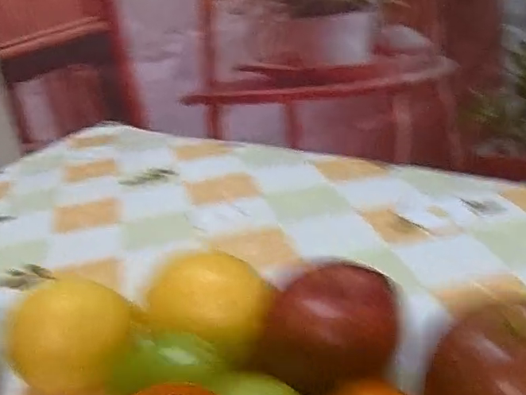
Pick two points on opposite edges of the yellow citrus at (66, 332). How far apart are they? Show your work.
True span ~ 5.6 cm
Endpoints: (36, 388), (95, 282)
Span in the image = sqrt((95 - 36)**2 + (388 - 282)**2) = 121 px
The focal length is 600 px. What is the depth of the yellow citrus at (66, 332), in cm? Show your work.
Depth = focal length * true span / span in the image = 600 * 5.6 / 121 = 27.8 cm
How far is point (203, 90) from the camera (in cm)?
90.5
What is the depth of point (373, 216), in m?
0.388
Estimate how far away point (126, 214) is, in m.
0.465
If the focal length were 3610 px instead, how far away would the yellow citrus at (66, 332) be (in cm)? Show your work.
Depth = focal length * true span / span in the image = 3610 * 5.6 / 121 = 167.1 cm
